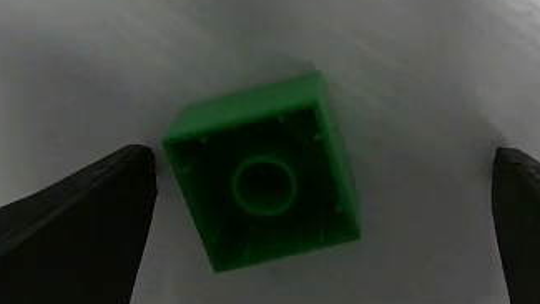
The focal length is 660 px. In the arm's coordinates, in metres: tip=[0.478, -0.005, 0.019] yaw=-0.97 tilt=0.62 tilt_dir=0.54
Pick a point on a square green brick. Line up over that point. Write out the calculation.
Square green brick: pixel (258, 158)
Spot straight below the gripper: (319, 162)
Offset right in the picture ≈ -0.012 m
Offset up in the picture ≈ 0.009 m
Picture right, in the arm's axes = (cos(yaw), sin(yaw)) = (cos(-0.97), sin(-0.97)) = (0.565, -0.825)
Picture up, in the arm's axes = (-sin(yaw), cos(yaw)) = (0.825, 0.565)
Move = offset right · picture right + offset up · picture up = -0.012 · (0.565, -0.825) + 0.009 · (0.825, 0.565) = (0.001, 0.015) m
Target = tip + move = (0.478, -0.005) + (0.001, 0.015) = (0.479, 0.010) m
Distance to move = √(0.001² + 0.015²) = 0.015 m
Lined up before moving (within 0.02 m)? 0.015 < 0.02, so yes
